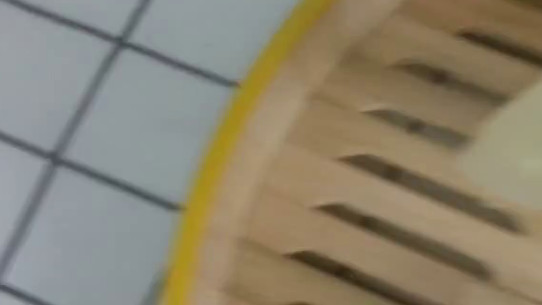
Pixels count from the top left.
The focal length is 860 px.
Q1. Compare the depth of the point at (84, 272) and the point at (532, 160); which is closer to the camera?
A. the point at (532, 160)
B. the point at (84, 272)
A1. A

Q2. Can you estimate how far the point at (84, 272) is from the point at (528, 95)?
A. 495mm
B. 265mm
C. 142mm
D. 76mm
A2. C

Q3. Along the viewing direction, how far away is the point at (204, 26)?
A. 276mm
B. 395mm
A3. A

Q4. Could you estimate how far the point at (44, 10) is from the camera?
A. 289mm
B. 541mm
C. 1010mm
A4. A

Q5. the camera and the point at (115, 79) more than 500mm apart?
A. Yes
B. No
A5. B

Q6. Work out how far the point at (495, 234) is from the camera's viewpoint.
A. 205mm
B. 104mm
C. 403mm
D. 793mm
A6. A

Q7. depth of the point at (528, 95)
A. 196mm
B. 89mm
C. 291mm
D. 132mm
A7. A

Q8. Estimate the real-world distance between the point at (495, 234) and the point at (44, 10).
A. 338mm
B. 234mm
C. 163mm
A8. C

